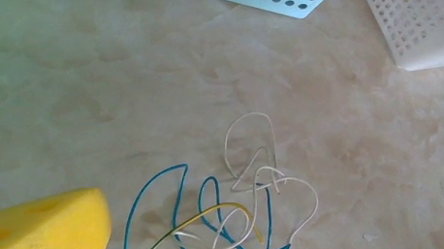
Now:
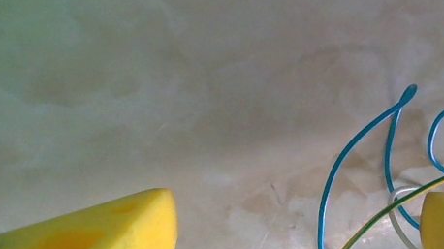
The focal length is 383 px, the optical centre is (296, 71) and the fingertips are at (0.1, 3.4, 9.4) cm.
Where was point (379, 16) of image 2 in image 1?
[172, 138]
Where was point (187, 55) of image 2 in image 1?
[55, 150]
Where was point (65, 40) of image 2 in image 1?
out of view
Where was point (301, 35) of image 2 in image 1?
[127, 144]
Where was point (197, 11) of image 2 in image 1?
[66, 127]
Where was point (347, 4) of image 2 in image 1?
[155, 130]
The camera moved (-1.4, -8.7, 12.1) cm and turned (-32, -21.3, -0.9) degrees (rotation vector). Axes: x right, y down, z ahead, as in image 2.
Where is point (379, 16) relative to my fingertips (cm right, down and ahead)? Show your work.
Match in image 1: (172, 138)
Lens distortion: small
Without the rotation = (172, 138) rotated by (32, 21.3, 0.9) degrees = (320, -86)
Disparity in y = -86 - 16 = -102 px
Pixels from centre = -86 - 71 = -157 px
Depth = (focal length * move down - pixels from centre * move ahead) / disparity = (383 * (-8.7) - (-157) * 12.1) / (-102) = (-3332.1 - (-1899.7)) / (-102) = -1432.4 / (-102) = 14.0 cm
Right of the camera = (x - centre x) * depth / focal length = (379 - 296) * 14.0 / 383 = 3.0 cm
Down from the camera = (y - centre y) * depth / focal length = (16 - 71) * 14.0 / 383 = -2.0 cm
Offset = (right, down, depth) - fingertips = (3.0, -2.0, 14.0) - (0.1, 3.4, 9.4) = (2.9, -5.4, 4.6) cm
Between the fingers? no
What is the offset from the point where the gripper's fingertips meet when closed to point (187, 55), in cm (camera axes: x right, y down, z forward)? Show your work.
Match in image 1: (55, 150)
Lens distortion: small
Without the rotation = (55, 150) rotated by (32, 21.3, 0.9) degrees = (219, -72)
Disparity in y = -72 - 55 = -127 px
Pixels from centre = -72 - 71 = -143 px
Depth = (focal length * move down - pixels from centre * move ahead) / disparity = (383 * (-8.7) - (-143) * 12.1) / (-127) = (-3332.1 - (-1730.3)) / (-127) = -1601.8 / (-127) = 12.6 cm
Right of the camera = (x - centre x) * depth / focal length = (187 - 296) * 12.6 / 383 = -3.6 cm
Down from the camera = (y - centre y) * depth / focal length = (55 - 71) * 12.6 / 383 = -0.5 cm
Offset = (right, down, depth) - fingertips = (-3.6, -0.5, 12.6) - (0.1, 3.4, 9.4) = (-3.7, -3.9, 3.2) cm
Between the fingers? no
